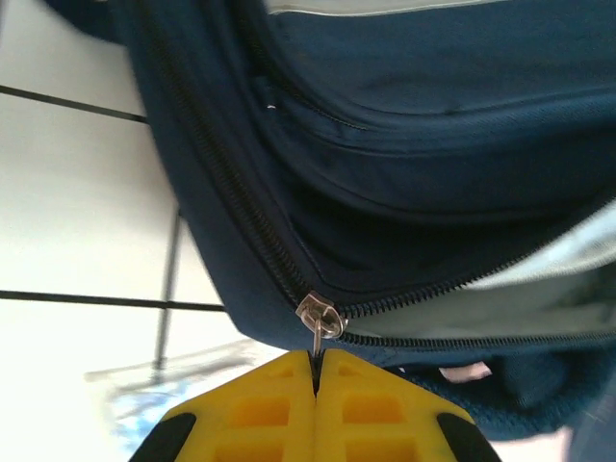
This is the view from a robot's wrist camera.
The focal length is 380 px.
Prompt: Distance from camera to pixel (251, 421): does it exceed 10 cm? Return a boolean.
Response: false

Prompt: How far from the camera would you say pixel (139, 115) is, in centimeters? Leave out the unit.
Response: 21.0

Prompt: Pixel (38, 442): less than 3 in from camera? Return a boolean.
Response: false

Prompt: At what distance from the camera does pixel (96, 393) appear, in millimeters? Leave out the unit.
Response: 188

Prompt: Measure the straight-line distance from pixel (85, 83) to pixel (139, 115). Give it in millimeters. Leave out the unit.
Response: 31

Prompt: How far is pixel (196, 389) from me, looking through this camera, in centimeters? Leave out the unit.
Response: 20.4

